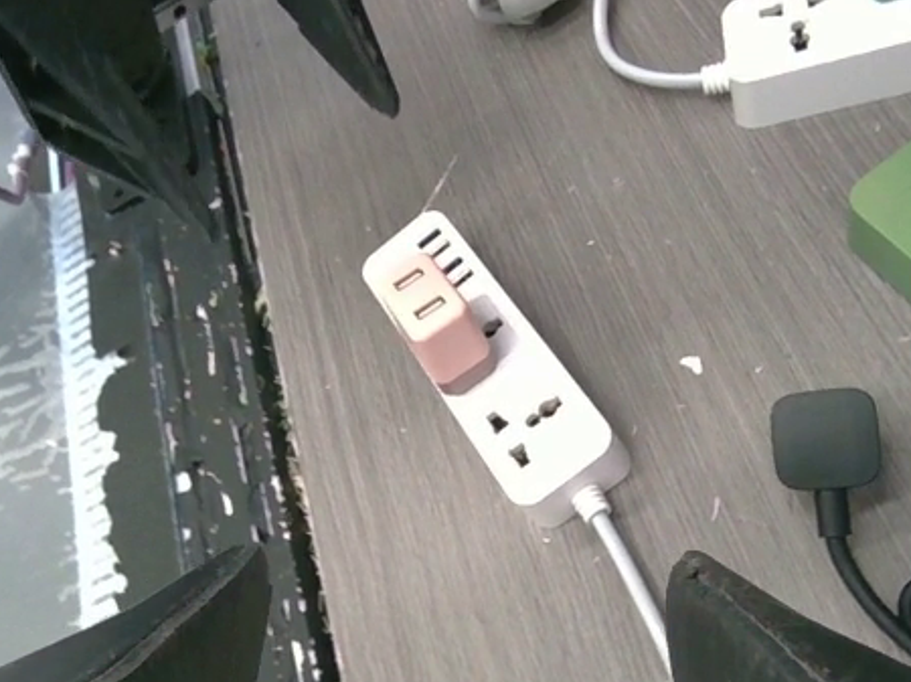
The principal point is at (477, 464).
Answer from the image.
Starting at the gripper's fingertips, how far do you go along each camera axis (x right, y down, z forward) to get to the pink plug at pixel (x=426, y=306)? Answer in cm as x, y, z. -1.7, -7.9, 18.8
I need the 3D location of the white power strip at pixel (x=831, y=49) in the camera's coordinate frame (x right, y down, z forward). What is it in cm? 14.7, -17.2, 36.0
